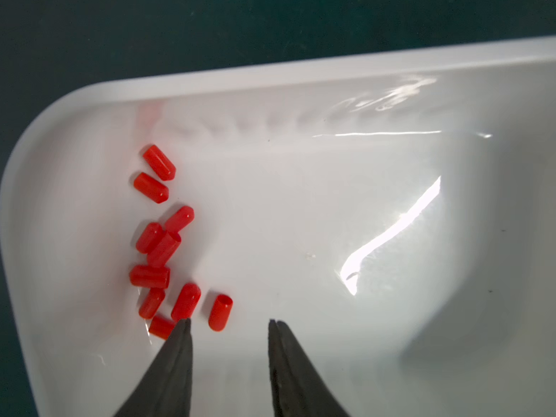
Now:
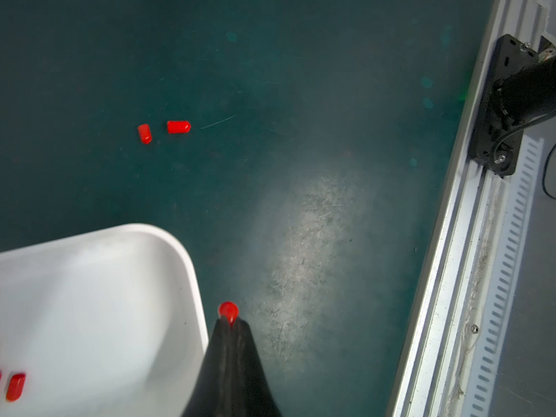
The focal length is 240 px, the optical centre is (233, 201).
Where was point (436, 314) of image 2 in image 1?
out of view
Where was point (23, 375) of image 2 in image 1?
[227, 302]
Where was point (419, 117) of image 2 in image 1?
out of view
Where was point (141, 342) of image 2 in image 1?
[406, 300]
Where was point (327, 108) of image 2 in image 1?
out of view
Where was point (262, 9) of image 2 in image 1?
out of view
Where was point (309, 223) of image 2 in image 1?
out of view
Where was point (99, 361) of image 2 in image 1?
[335, 310]
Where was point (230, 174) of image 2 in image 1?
out of view
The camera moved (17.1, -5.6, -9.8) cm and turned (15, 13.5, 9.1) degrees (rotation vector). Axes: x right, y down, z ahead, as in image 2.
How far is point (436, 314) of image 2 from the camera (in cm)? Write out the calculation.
Same point in image 1: out of view, so can't triangulate
Depth by eye ≈ 30.9 cm
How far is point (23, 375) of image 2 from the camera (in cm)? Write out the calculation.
Same point in image 1: (227, 302)
Lens distortion: small, but non-square pixels can throw off triangulation
Depth by eye ≈ 22.0 cm
